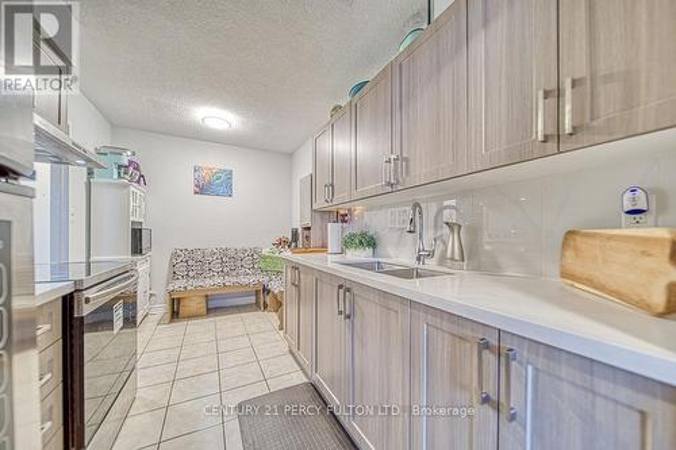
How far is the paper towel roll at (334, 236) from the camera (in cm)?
278.1
